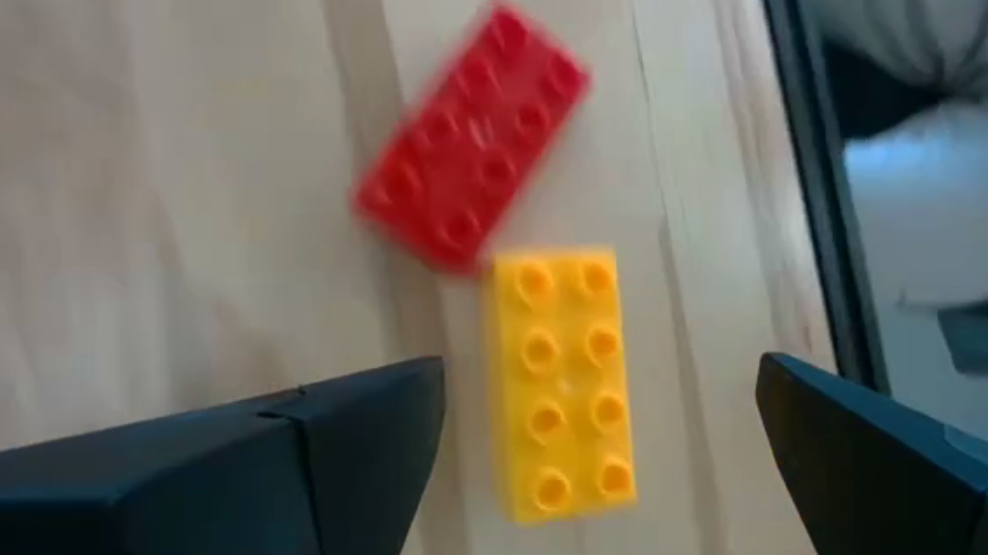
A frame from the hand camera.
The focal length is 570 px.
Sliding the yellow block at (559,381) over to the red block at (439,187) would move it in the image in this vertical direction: up.
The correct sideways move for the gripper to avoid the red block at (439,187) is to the right.
